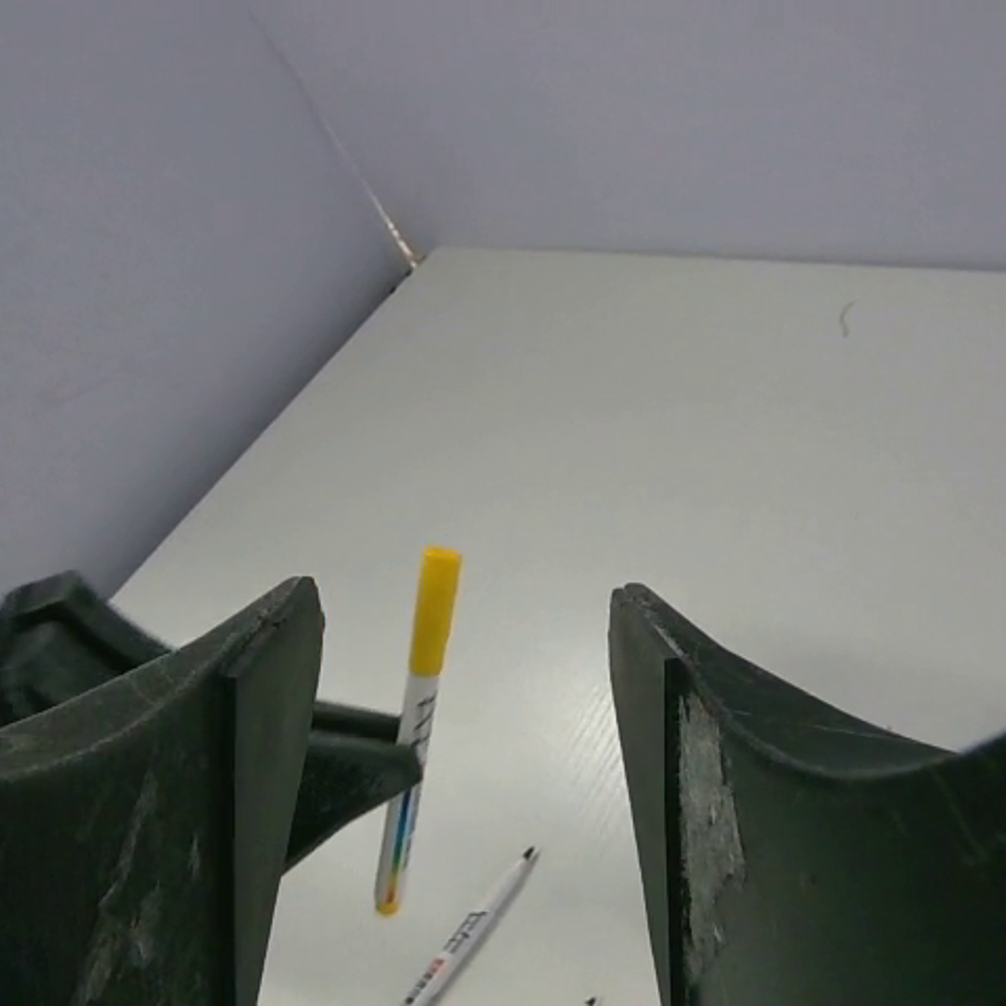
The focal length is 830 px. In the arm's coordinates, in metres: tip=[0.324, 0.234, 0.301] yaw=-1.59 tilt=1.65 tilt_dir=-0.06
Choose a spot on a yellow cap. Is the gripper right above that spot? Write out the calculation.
Yellow cap: at (436, 587)
Going straight down, the gripper lands at: (785, 987)
Error right in the image ≈ -0.044 m
Error up in the image ≈ 0.057 m
Image right, in the arm's axes = (cos(yaw), sin(yaw)) = (cos(-1.59), sin(-1.59)) = (-0.019, -1.000)
Image up, in the arm's axes = (-sin(yaw), cos(yaw)) = (1.000, -0.019)
Move = error right · image right + error up · image up = -0.044 · (-0.019, -1.000) + 0.057 · (1.000, -0.019) = (0.058, 0.043) m
Goal = tip + move = (0.324, 0.234) + (0.058, 0.043) = (0.382, 0.277) m
Distance to move = √(0.058² + 0.043²) = 0.072 m
Lined up (within 0.02 m)? 0.072 ≥ 0.02, so no
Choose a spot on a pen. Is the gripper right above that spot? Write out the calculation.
Pen: at (478, 921)
Going straight down, the gripper lands at: (785, 987)
Error right in the image ≈ -0.139 m
Error up in the image ≈ 0.042 m
Image right, in the arm's axes = (cos(yaw), sin(yaw)) = (cos(-1.59), sin(-1.59)) = (-0.019, -1.000)
Image up, in the arm's axes = (-sin(yaw), cos(yaw)) = (1.000, -0.019)
Move = error right · image right + error up · image up = -0.139 · (-0.019, -1.000) + 0.042 · (1.000, -0.019) = (0.045, 0.138) m
Goal = tip + move = (0.324, 0.234) + (0.045, 0.138) = (0.369, 0.372) m
Distance to move = √(0.045² + 0.138²) = 0.145 m
Lined up (within 0.02 m)? 0.145 ≥ 0.02, so no
